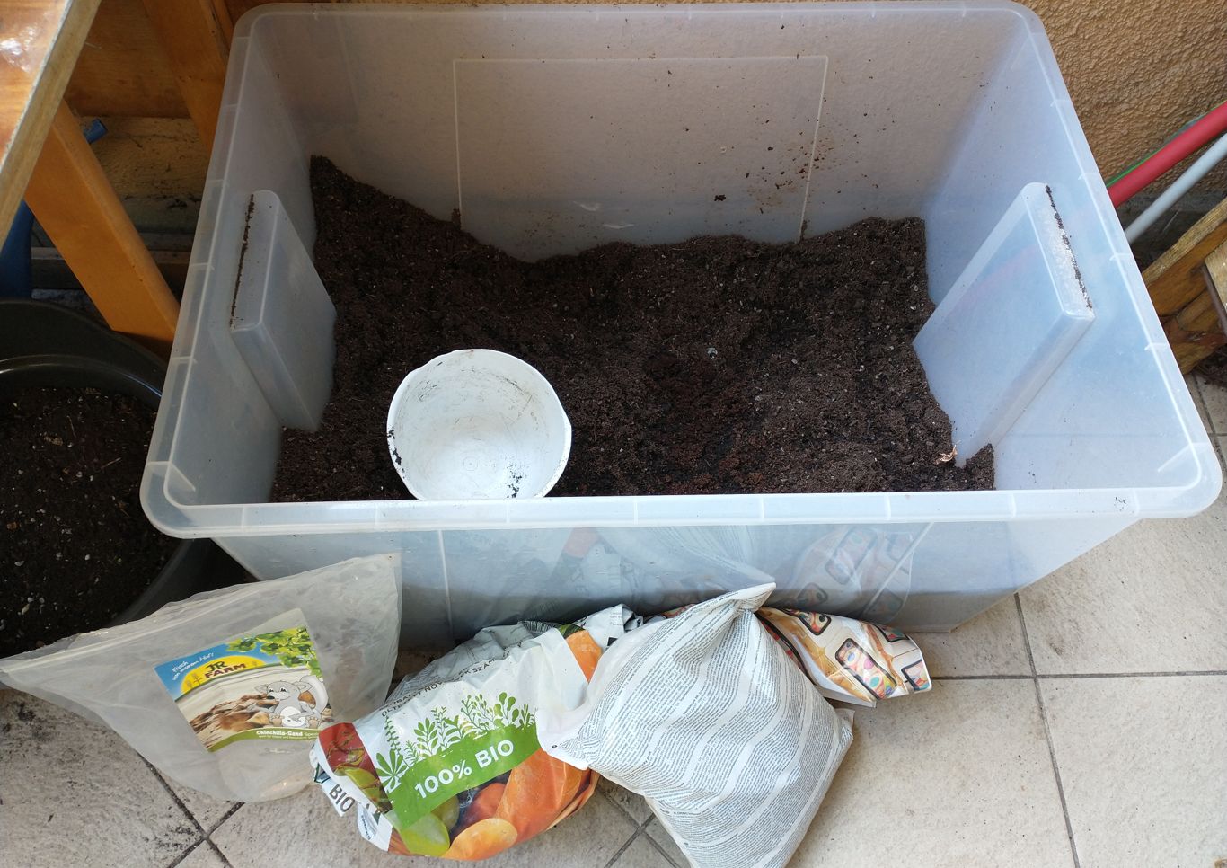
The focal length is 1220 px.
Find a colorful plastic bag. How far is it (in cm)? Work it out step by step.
Location: (469, 744)
Endpoints: (358, 825), (639, 622)
Span in the image = sqrt((639 - 358)**2 + (825 - 622)**2) = 347 px
Real span ~ 30.7 cm
Depth = focal length * real span / span in the image = 1220 * 30.7 / 347 = 107.9 cm
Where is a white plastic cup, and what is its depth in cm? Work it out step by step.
Location: (478, 429)
Endpoints: (388, 421), (569, 436)
Span in the image = sqrt((569 - 388)**2 + (436 - 421)**2) = 182 px
Real span ~ 18.2 cm
Depth = focal length * real span / span in the image = 1220 * 18.2 / 182 = 122.0 cm
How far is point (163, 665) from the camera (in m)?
1.02
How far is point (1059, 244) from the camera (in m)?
1.15
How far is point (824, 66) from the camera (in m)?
1.25
